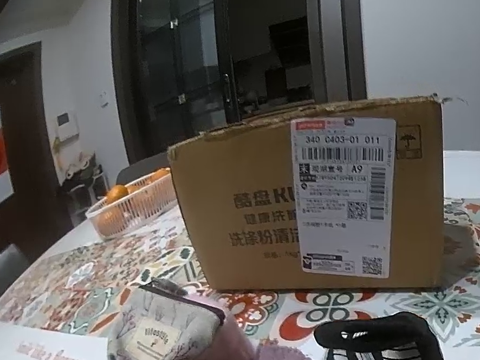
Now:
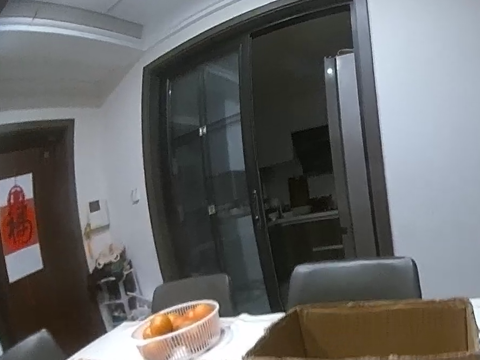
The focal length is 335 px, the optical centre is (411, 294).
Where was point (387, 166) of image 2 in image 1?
[366, 41]
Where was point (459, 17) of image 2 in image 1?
out of view
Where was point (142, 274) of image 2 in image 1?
[112, 175]
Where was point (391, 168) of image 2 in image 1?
[370, 43]
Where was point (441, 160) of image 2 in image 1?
[423, 36]
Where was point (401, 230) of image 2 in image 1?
hidden
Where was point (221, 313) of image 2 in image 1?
hidden
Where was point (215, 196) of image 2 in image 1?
[186, 85]
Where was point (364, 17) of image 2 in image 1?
out of view
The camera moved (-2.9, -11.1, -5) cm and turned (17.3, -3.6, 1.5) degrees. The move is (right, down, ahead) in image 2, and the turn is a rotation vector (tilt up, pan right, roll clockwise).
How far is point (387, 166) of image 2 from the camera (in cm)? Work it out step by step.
Same point in image 1: (366, 41)
Lens distortion: too large to triangulate
Depth ≈ 145.6 cm
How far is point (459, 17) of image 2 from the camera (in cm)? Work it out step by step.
Same point in image 1: out of view, so can't triangulate
Depth ≈ 117.3 cm
